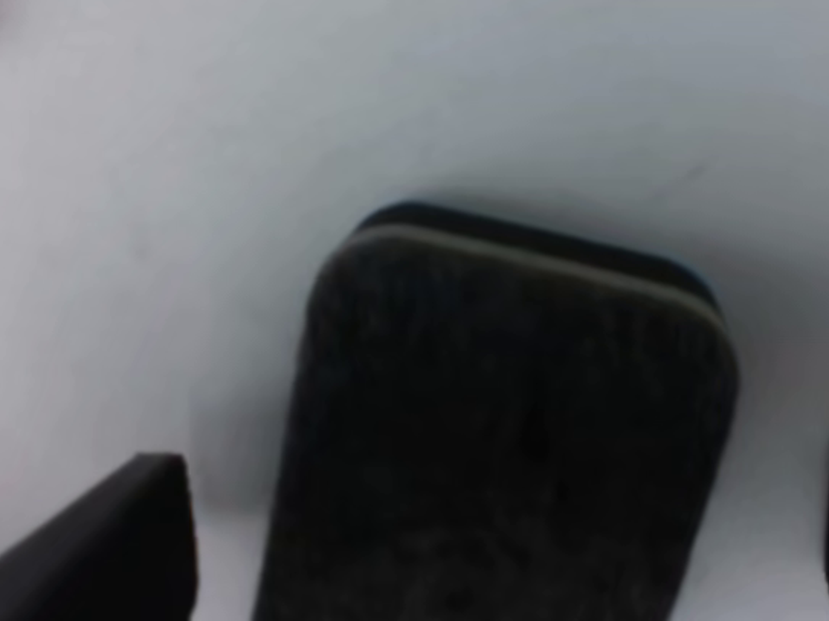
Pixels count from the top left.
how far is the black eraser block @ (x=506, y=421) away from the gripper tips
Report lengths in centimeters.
1.3
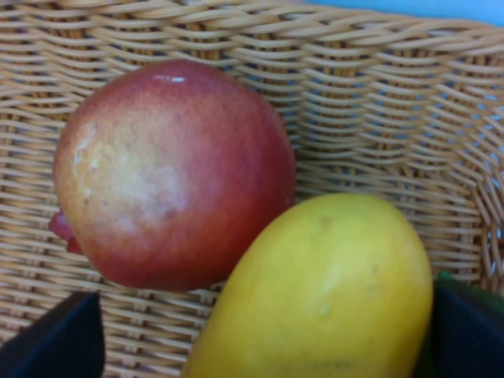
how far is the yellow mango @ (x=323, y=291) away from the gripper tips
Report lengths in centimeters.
2.2
